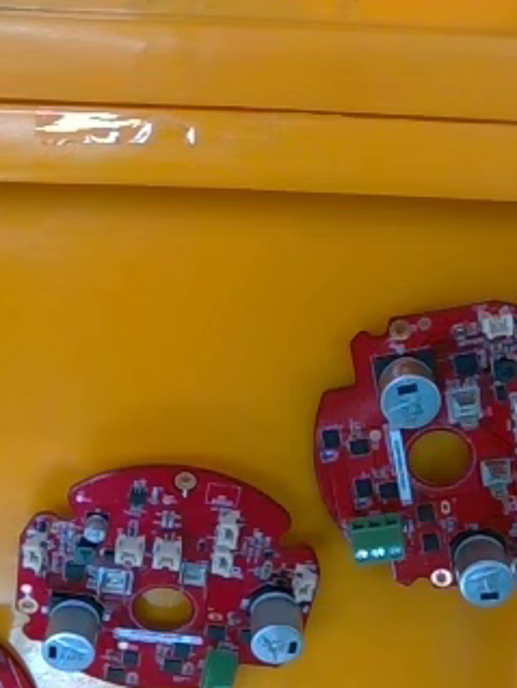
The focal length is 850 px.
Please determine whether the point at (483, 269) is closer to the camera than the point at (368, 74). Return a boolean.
false
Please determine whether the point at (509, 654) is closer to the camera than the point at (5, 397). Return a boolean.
false
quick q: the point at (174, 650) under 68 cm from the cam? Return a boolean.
true
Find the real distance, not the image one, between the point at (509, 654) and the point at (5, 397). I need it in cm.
18.9 cm
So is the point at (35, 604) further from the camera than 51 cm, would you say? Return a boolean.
false
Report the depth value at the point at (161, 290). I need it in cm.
24.2 cm
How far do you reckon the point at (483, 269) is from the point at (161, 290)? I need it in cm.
9.3 cm
